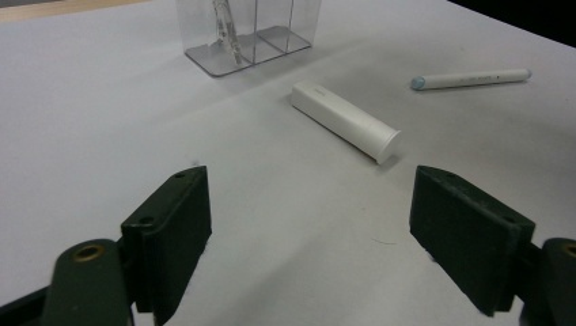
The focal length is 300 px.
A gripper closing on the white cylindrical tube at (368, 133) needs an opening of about 0.9 in.
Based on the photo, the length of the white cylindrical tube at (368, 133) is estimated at 3.6 in.
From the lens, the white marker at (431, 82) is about 11.1 in away.
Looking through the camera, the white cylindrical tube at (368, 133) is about 8.0 in away.
